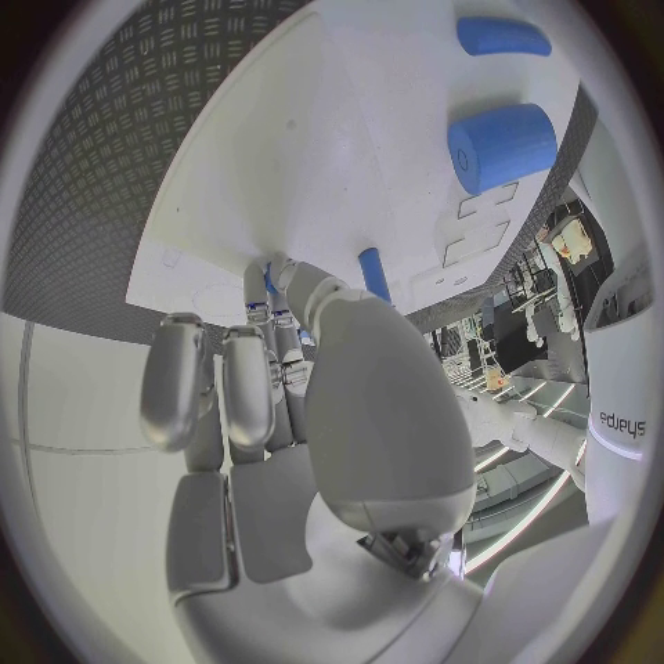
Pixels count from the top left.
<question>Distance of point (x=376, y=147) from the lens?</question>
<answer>Around 7.9 cm.</answer>
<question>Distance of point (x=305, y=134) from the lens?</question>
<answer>Around 6.9 cm.</answer>
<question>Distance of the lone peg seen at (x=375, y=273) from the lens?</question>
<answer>Around 13.3 cm.</answer>
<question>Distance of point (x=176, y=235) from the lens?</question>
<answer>Around 9.5 cm.</answer>
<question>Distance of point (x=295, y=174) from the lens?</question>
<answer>Around 8.7 cm.</answer>
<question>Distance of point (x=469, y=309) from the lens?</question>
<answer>Around 46.4 cm.</answer>
